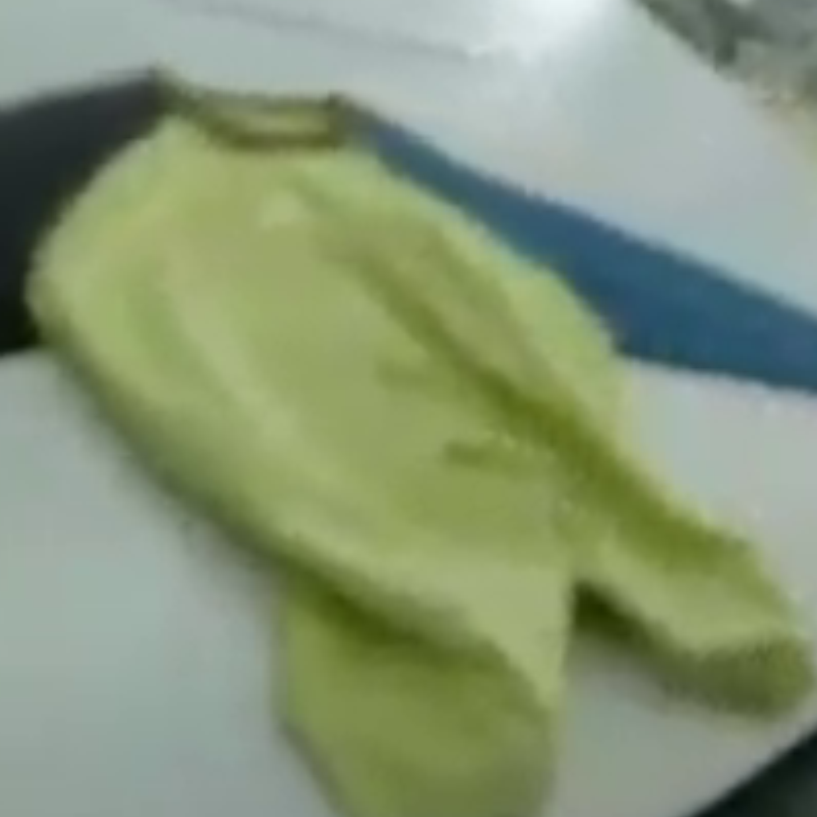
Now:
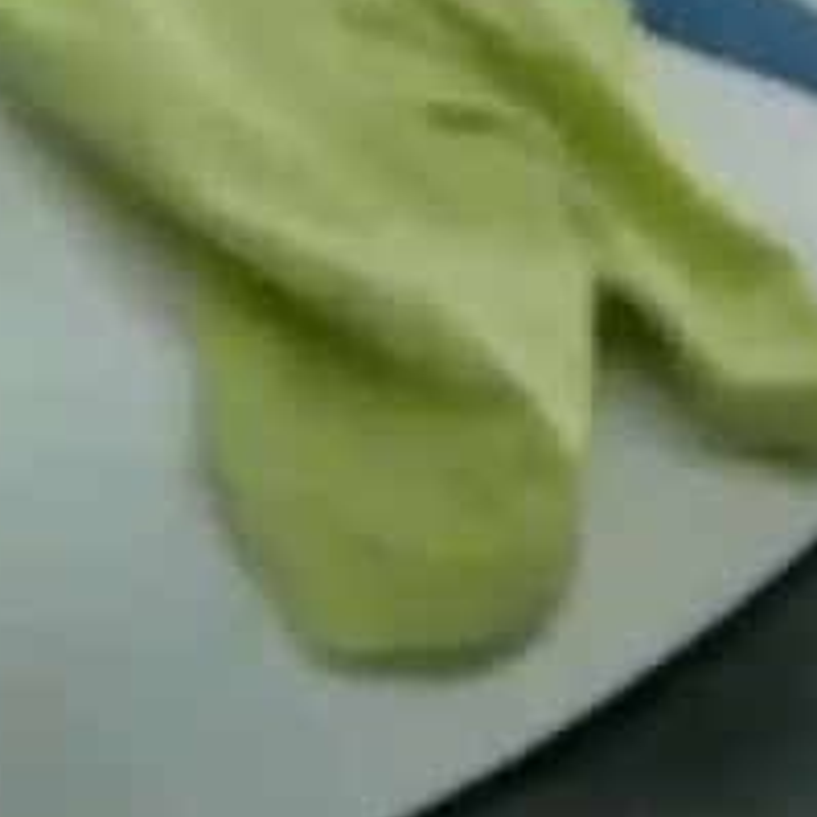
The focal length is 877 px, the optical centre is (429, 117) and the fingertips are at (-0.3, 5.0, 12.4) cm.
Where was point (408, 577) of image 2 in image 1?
[429, 785]
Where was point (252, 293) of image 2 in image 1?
[314, 596]
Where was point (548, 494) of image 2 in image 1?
[526, 728]
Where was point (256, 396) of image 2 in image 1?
[320, 668]
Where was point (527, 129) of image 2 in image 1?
[525, 458]
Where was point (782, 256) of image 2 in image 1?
[737, 545]
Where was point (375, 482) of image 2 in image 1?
[404, 722]
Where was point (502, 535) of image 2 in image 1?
[493, 752]
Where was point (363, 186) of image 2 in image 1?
[395, 515]
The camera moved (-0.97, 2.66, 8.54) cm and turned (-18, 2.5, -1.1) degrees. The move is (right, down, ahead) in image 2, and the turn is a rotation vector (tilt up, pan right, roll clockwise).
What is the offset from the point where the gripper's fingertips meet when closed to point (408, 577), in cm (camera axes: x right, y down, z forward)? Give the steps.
In image 1: (429, 785)
Lens distortion: too large to triangulate
Estimated depth ≈ 17.5 cm
Right of the camera ≈ -0.5 cm
Down from the camera ≈ 10.2 cm
Offset = (right, down, depth) - fingertips = (-0.5, 10.2, 17.5) - (-0.3, 5.0, 12.4) = (-0.2, 5.2, 5.1) cm
Would closing now pinch that exact spot? no
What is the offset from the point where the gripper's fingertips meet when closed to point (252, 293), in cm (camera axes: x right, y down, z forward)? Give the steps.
In image 1: (314, 596)
Lens distortion: too large to triangulate
Estimated depth ≈ 20.6 cm
Right of the camera ≈ -4.3 cm
Down from the camera ≈ 4.3 cm
Offset = (right, down, depth) - fingertips = (-4.3, 4.3, 20.6) - (-0.3, 5.0, 12.4) = (-4.0, -0.7, 8.2) cm
Would closing now pinch that exact spot? no
